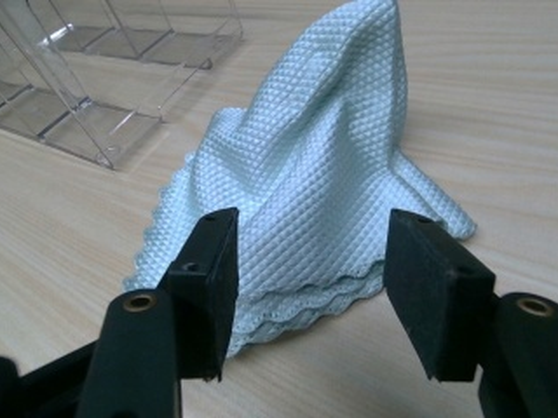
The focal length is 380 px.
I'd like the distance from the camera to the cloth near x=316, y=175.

5.6 inches

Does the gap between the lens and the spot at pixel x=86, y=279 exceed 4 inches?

Yep

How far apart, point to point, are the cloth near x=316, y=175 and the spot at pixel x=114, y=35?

12.4 inches

